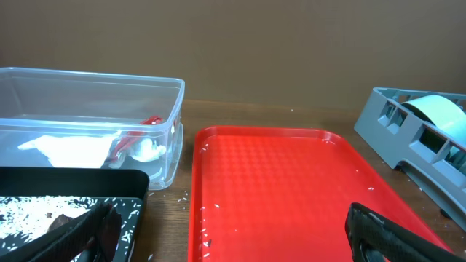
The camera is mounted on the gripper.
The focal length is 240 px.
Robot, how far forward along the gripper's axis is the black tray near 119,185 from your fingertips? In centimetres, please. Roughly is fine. 17 centimetres
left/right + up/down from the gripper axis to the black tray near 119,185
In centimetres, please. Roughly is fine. 15 centimetres to the left, then 12 centimetres down
